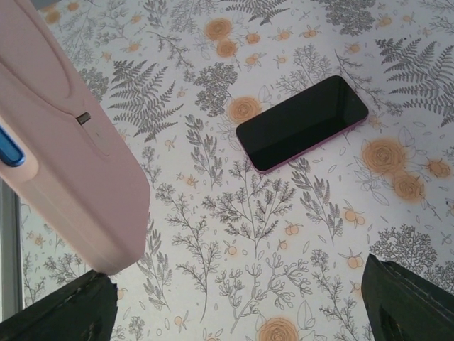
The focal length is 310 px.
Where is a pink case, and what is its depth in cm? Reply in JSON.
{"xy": [78, 179], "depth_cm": 9.3}
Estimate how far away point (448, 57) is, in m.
0.364
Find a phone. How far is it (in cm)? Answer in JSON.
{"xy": [323, 111], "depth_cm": 35.6}
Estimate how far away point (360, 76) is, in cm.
37.5
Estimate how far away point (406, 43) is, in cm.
38.0
